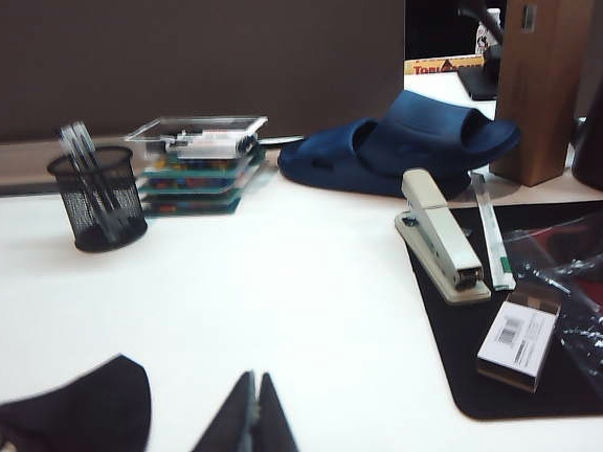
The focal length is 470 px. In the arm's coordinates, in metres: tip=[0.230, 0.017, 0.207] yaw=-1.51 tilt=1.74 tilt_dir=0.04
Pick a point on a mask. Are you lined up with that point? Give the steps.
Mask: pixel (80, 410)
Spot straight below the gripper: below the picture
Gap right in the picture ≈ -0.166 m
Gap up in the picture ≈ 0.180 m
Picture right, in the arm's axes = (cos(yaw), sin(yaw)) = (cos(-1.51), sin(-1.51)) = (0.061, -0.998)
Picture up, in the arm's axes = (-sin(yaw), cos(yaw)) = (0.998, 0.061)
Move = gap right × picture right + gap up × picture up = -0.166 × (0.061, -0.998) + 0.180 × (0.998, 0.061) = (0.170, 0.177) m
Goal = tip + move = (0.230, 0.017) + (0.170, 0.177) = (0.400, 0.194) m
Distance to move = √(0.170² + 0.177²) = 0.245 m
Lined up (within 0.02 m)? 0.245 ≥ 0.02, so no
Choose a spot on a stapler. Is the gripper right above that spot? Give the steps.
Stapler: pixel (441, 238)
Spot straight below the gripper: below the picture
Gap right in the picture ≈ 0.116 m
Gap up in the picture ≈ 0.304 m
Picture right, in the arm's axes = (cos(yaw), sin(yaw)) = (cos(-1.51), sin(-1.51)) = (0.061, -0.998)
Picture up, in the arm's axes = (-sin(yaw), cos(yaw)) = (0.998, 0.061)
Move = gap right × picture right + gap up × picture up = 0.116 × (0.061, -0.998) + 0.304 × (0.998, 0.061) = (0.310, -0.097) m
Goal = tip + move = (0.230, 0.017) + (0.310, -0.097) = (0.540, -0.080) m
Distance to move = √(0.310² + (-0.097)²) = 0.325 m
Lined up (within 0.02 m)? 0.325 ≥ 0.02, so no
